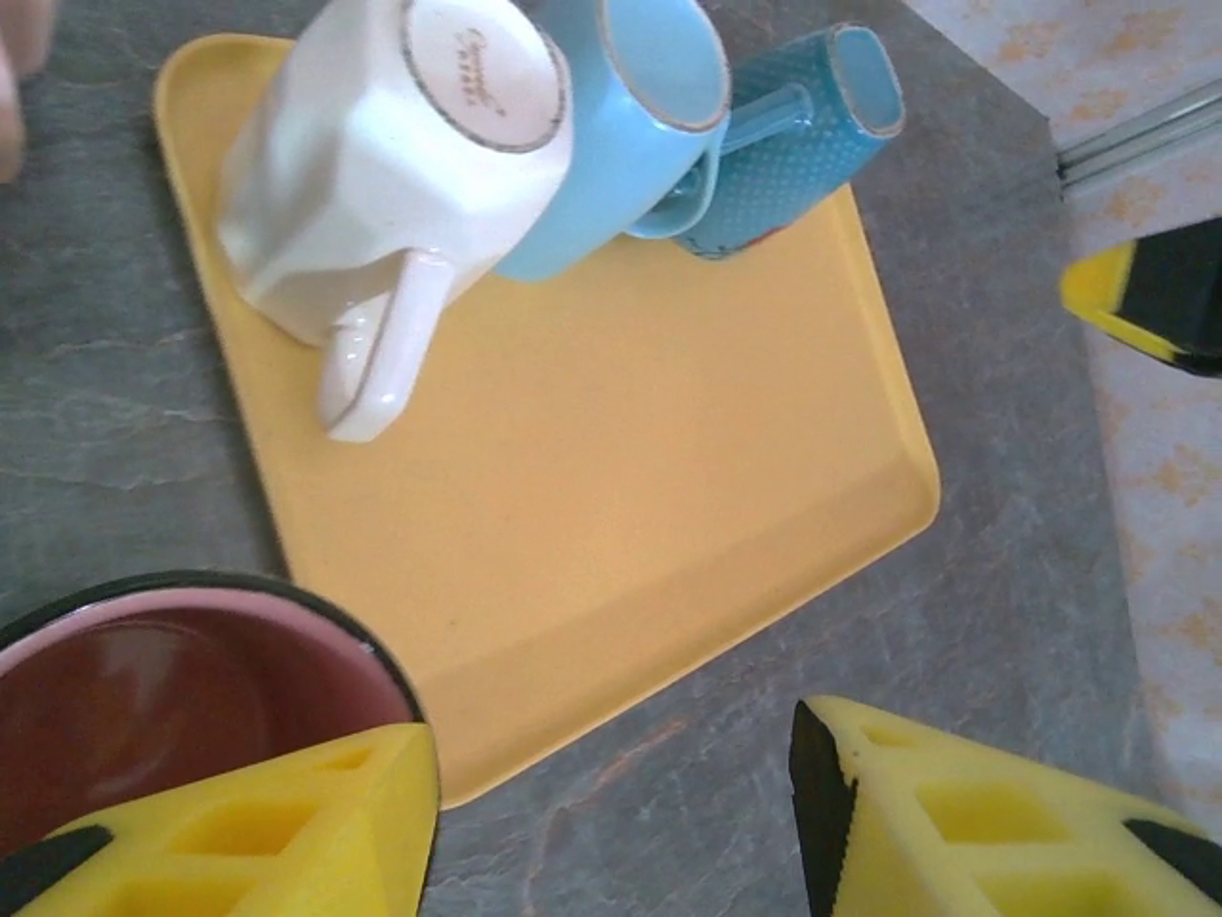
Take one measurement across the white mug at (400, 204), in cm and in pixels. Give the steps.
Physical size: about 7.3 cm
Endpoints: (260, 104), (490, 268)
Size in the image = sqrt((490 - 260)^2 + (268 - 104)^2) = 282 px
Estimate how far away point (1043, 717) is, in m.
0.524
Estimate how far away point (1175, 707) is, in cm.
68.3
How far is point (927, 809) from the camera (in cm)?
7.0
